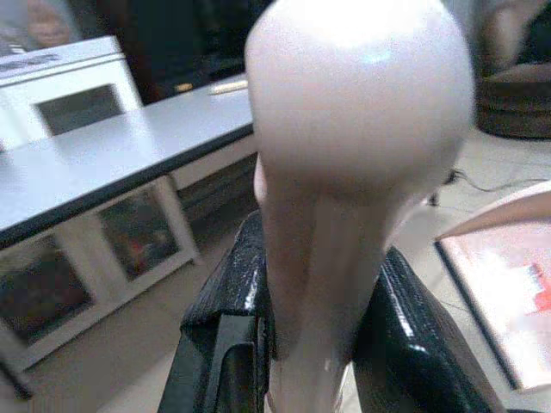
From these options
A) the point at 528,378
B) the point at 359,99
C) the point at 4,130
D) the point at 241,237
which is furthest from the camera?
the point at 4,130

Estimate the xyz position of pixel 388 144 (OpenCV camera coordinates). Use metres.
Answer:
(0.017, -0.010, 0.054)

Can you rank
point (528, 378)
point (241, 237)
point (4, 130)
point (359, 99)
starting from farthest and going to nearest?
1. point (4, 130)
2. point (528, 378)
3. point (241, 237)
4. point (359, 99)

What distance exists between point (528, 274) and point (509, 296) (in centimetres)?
4.6

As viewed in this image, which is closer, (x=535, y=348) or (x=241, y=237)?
(x=241, y=237)

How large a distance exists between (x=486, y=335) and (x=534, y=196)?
22.8cm

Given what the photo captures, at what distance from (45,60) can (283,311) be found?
4.072 ft

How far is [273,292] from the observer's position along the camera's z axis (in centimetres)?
6.4

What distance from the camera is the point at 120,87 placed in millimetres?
1139

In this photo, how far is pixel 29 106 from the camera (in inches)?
39.38

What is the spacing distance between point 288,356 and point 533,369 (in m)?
0.606

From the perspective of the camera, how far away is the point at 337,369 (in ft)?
0.238

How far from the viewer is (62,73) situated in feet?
3.386

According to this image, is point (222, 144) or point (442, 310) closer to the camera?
point (442, 310)

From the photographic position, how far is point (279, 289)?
2.46 inches

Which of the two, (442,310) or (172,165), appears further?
(172,165)

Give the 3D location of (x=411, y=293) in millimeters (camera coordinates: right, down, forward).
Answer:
(25, 17, 66)

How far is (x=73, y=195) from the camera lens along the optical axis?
0.507m

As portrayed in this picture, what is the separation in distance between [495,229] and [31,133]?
1.200m

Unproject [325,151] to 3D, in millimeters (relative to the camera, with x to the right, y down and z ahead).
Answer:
(7, -8, 54)

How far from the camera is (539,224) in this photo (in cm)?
56.2

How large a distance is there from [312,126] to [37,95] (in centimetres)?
122.5

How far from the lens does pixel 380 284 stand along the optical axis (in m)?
0.069
